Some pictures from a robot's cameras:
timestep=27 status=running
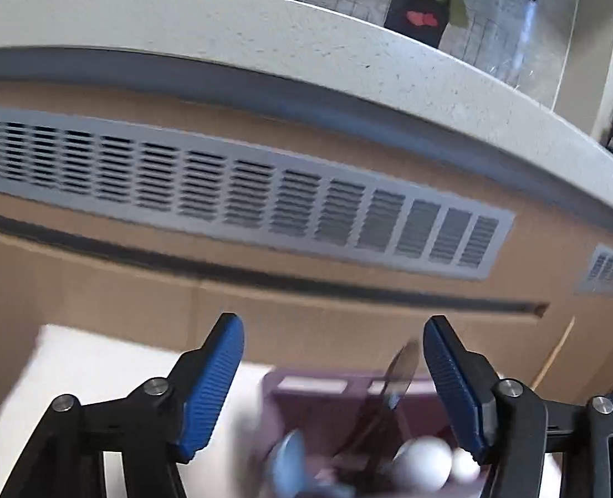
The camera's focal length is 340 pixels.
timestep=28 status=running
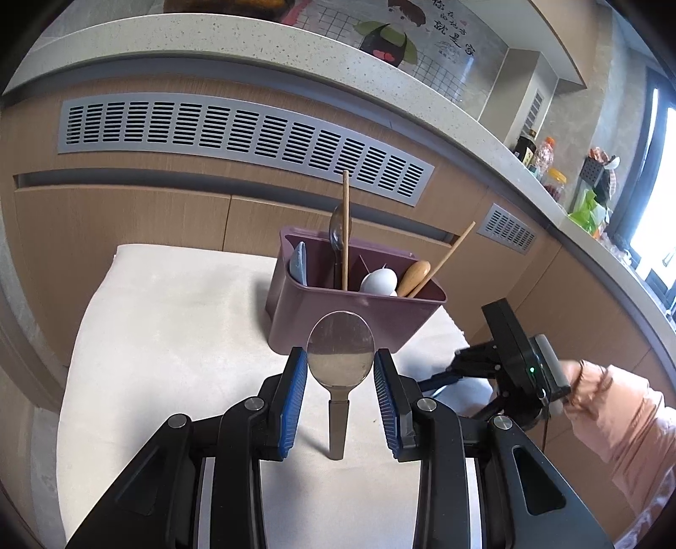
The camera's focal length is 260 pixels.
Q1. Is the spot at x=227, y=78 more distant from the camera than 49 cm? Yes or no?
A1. no

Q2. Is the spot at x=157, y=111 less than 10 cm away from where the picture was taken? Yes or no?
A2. no

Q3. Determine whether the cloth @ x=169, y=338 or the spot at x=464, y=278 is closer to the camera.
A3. the cloth @ x=169, y=338

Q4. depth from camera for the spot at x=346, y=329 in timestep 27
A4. about 32.8 cm

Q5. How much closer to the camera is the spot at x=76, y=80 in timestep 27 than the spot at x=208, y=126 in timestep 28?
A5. 5.1 cm

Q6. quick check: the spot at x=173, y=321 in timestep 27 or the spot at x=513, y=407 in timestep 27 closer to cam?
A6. the spot at x=513, y=407 in timestep 27

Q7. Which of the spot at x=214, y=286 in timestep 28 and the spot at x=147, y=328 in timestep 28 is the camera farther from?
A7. the spot at x=214, y=286 in timestep 28

